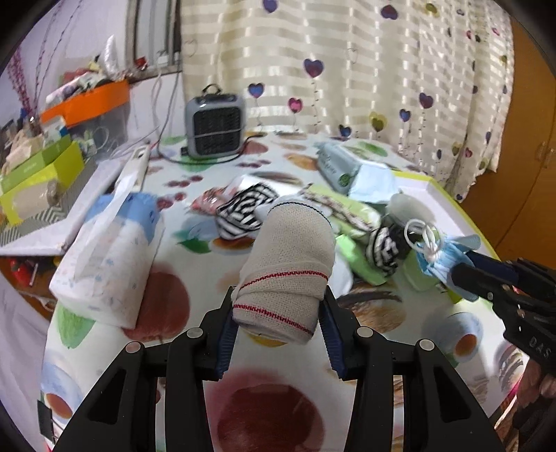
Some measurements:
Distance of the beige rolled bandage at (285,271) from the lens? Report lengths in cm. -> 9.6 cm.
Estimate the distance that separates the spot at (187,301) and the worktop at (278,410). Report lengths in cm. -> 13.2 cm.
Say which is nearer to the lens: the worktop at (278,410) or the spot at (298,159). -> The worktop at (278,410).
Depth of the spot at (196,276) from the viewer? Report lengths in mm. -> 213 mm.
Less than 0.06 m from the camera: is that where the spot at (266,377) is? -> No.
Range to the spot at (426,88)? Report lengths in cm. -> 50.7 cm.
